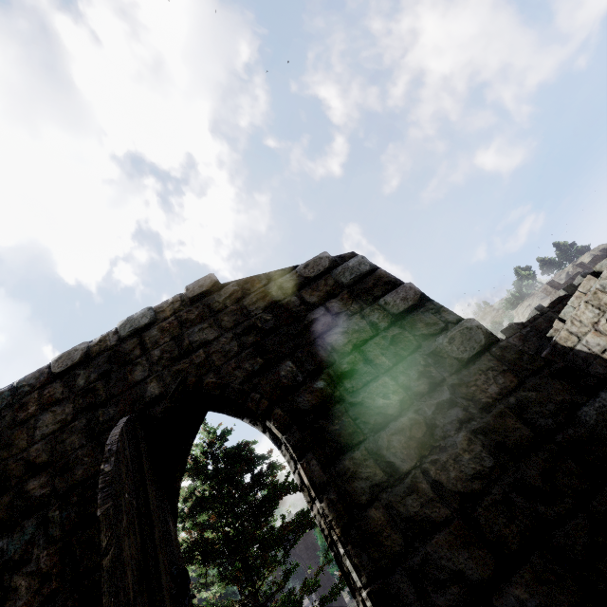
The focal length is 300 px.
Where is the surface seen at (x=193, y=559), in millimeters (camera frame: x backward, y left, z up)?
(-8586, 3099, -7231)

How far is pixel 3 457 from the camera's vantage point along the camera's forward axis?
4094mm

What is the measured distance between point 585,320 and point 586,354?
1.17 metres

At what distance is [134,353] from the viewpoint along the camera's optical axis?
4.76m

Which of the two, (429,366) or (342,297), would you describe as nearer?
(429,366)

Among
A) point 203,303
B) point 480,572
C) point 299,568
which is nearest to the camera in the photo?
point 480,572

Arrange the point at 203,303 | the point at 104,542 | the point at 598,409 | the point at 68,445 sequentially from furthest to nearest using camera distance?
the point at 203,303 → the point at 68,445 → the point at 598,409 → the point at 104,542

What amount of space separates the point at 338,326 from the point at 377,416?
4.34 feet

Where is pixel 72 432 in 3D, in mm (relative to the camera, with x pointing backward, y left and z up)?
(-4098, 3118, -1748)

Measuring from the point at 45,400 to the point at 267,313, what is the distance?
11.7 ft

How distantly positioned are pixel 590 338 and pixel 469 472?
7793 mm

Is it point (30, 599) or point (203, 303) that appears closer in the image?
point (30, 599)

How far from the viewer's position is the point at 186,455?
13.1 ft

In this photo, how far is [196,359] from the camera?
4.42 metres

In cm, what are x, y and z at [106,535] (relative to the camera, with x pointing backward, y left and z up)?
(-222, 144, -169)

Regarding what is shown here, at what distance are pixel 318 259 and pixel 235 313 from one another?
1636 mm

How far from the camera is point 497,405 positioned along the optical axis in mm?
3197

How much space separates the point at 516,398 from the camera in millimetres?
3199

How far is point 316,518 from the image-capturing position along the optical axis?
314cm

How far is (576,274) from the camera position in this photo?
35344 mm

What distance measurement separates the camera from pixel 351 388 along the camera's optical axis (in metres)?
3.65

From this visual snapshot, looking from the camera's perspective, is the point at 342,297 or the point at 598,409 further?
the point at 342,297

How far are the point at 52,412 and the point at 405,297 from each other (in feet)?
17.5
